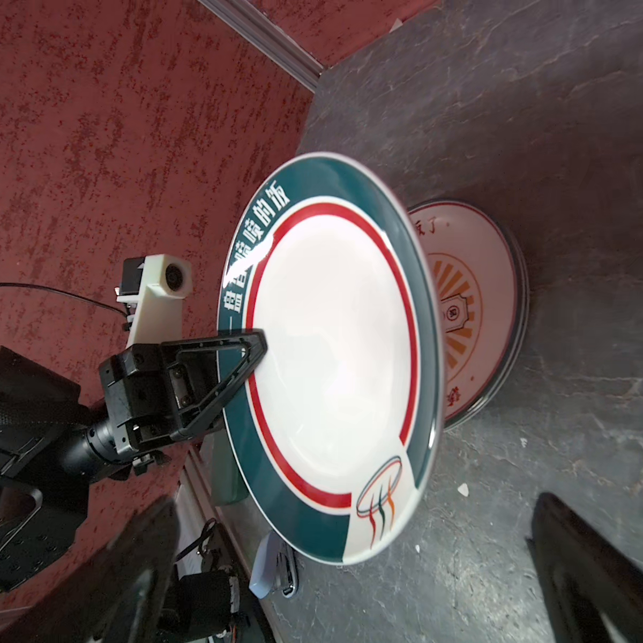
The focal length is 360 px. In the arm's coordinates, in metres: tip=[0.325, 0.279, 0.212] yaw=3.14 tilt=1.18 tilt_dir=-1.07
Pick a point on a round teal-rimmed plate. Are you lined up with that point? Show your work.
Round teal-rimmed plate: at (335, 416)
Spot straight below the gripper: (605, 512)
Error right in the picture: about -0.081 m
Error up in the picture: about 0.047 m
Picture right, in the arm's axes = (cos(yaw), sin(yaw)) = (cos(3.14), sin(3.14)) = (-1.000, 0.002)
Picture up, in the arm's axes = (-sin(yaw), cos(yaw)) = (-0.002, -1.000)
Move = error right * picture right + error up * picture up = -0.081 * (-1.000, 0.002) + 0.047 * (-0.002, -1.000) = (0.081, -0.047) m
Goal = tip + move = (0.325, 0.279) + (0.081, -0.047) = (0.406, 0.232) m
Distance to move = sqrt(0.081^2 + (-0.047)^2) = 0.094 m
Lined up (within 0.02 m)? 0.094 >= 0.02, so no
